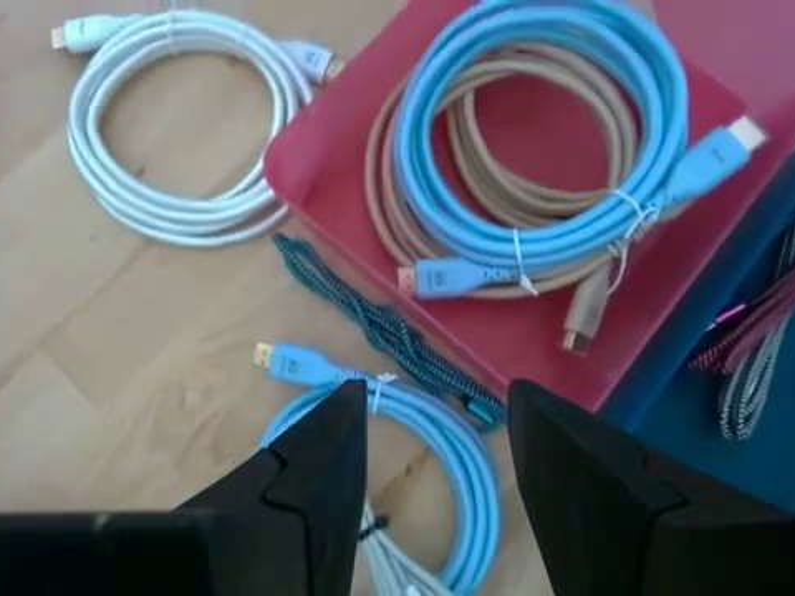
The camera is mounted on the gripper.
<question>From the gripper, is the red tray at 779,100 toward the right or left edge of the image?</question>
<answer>right</answer>
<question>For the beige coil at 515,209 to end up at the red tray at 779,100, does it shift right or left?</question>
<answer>right</answer>
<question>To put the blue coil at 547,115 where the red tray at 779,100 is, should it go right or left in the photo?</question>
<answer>right</answer>
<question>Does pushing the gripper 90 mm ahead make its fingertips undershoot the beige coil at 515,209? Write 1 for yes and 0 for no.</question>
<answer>1</answer>
